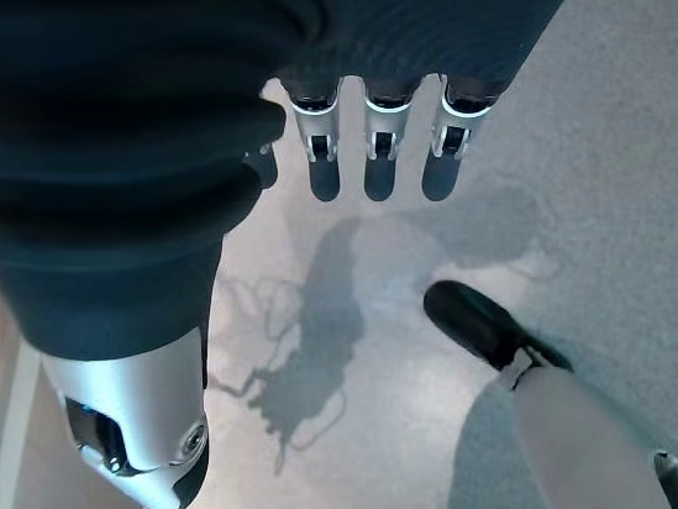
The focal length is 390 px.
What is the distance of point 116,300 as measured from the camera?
84 mm

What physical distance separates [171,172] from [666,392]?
577 mm

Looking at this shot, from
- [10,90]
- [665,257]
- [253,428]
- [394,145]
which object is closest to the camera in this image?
[10,90]

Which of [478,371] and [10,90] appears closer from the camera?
[10,90]

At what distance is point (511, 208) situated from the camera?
0.51 metres

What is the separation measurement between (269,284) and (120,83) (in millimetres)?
571

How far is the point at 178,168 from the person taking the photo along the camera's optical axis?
0.07 metres

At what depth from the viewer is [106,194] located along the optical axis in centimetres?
6.6

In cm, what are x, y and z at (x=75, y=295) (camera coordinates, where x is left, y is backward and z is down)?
(5.3, -8.0, 0.8)

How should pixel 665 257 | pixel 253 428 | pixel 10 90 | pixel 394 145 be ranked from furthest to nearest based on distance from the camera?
pixel 253 428
pixel 665 257
pixel 394 145
pixel 10 90

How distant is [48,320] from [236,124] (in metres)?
0.06

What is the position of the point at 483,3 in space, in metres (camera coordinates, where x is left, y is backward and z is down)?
(-0.027, -0.077, -0.047)

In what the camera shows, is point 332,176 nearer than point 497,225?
Yes

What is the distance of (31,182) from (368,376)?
534 millimetres

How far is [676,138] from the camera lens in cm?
45.7

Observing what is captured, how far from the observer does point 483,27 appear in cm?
8.4

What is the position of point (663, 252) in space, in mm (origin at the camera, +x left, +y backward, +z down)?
(-371, -454, -2)

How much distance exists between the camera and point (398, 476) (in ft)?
1.74

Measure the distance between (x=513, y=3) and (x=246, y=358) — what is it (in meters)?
0.61

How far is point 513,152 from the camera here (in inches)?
20.22

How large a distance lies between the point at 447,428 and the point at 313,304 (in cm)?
25.4

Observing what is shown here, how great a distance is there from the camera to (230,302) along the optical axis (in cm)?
64.0

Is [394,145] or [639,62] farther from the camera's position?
[639,62]
